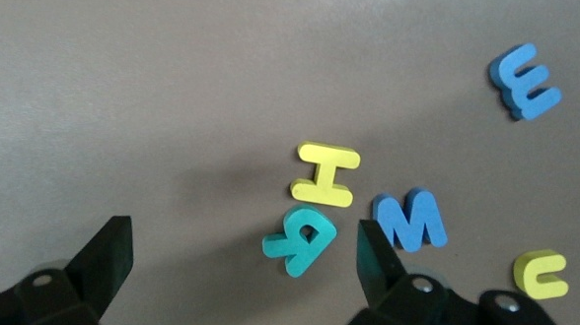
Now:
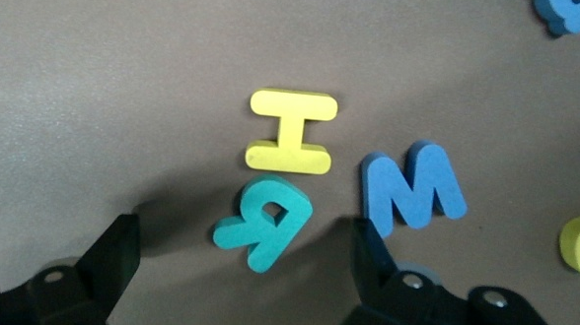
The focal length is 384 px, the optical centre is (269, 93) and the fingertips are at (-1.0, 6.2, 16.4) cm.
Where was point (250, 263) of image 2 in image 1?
[287, 269]
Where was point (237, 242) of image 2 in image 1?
[280, 253]
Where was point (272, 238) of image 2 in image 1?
[305, 252]
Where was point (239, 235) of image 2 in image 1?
[281, 248]
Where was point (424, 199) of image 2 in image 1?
[417, 230]
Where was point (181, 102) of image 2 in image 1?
[245, 147]
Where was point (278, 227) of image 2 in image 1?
[310, 243]
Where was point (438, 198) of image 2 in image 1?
[427, 231]
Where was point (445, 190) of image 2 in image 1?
[432, 225]
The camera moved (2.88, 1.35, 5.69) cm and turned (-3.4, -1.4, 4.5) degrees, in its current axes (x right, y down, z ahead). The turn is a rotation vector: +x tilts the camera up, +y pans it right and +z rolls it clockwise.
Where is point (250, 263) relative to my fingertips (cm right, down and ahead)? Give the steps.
In image 1: (287, 269)
Lens distortion: small
Without the rotation = (287, 269) rotated by (3.4, 1.4, -4.5) degrees = (308, 240)
Parallax in x = 308 - 250 = 58 px
Pixels from centre = 308 - 269 = 39 px
Depth = (focal length * move right - pixels from centre * move ahead) / parallax = (384 * 2.88 - 39 * 5.69) / 58 = (1105.92 - 221.91) / 58 = 884.01 / 58 = 15.2 cm
Right of the camera = (x - centre x) * depth / focal length = (250 - 269) * 15.2 / 384 = -0.8 cm
Down from the camera = (y - centre y) * depth / focal length = (263 - 93) * 15.2 / 384 = 6.7 cm
From the fingertips = (right, down, depth) - fingertips = (-0.8, 6.7, 15.2) - (-1.0, 6.2, 16.4) = (0.2, 0.5, -1.2) cm
Is that point where the fingertips would close? yes
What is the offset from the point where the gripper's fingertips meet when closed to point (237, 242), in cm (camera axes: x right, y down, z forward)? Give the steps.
In image 1: (280, 253)
Lens distortion: small
Without the rotation = (280, 253) rotated by (3.4, 1.4, -4.5) degrees = (300, 225)
Parallax in x = 300 - 237 = 63 px
Pixels from centre = 300 - 269 = 31 px
Depth = (focal length * move right - pixels from centre * move ahead) / parallax = (384 * 2.88 - 31 * 5.69) / 63 = (1105.92 - 176.39) / 63 = 929.53 / 63 = 14.8 cm
Right of the camera = (x - centre x) * depth / focal length = (237 - 269) * 14.8 / 384 = -1.2 cm
Down from the camera = (y - centre y) * depth / focal length = (242 - 93) * 14.8 / 384 = 5.7 cm
From the fingertips = (right, down, depth) - fingertips = (-1.2, 5.7, 14.8) - (-1.0, 6.2, 16.4) = (-0.2, -0.5, -1.6) cm
Is that point where the fingertips would close? yes
